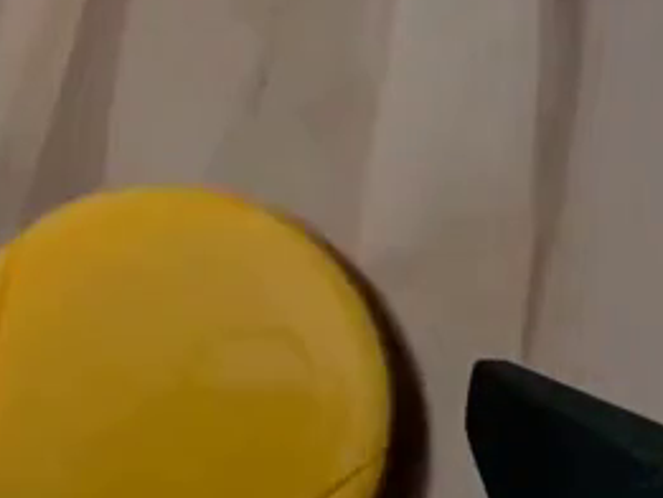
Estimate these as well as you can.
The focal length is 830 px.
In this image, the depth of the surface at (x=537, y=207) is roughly 9.7 in.
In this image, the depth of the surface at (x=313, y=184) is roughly 9.4 in.
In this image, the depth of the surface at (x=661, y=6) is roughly 10.7 in.
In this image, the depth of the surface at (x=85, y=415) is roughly 3.2 in.
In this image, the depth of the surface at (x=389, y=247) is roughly 9.3 in.
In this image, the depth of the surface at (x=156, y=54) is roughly 9.7 in.
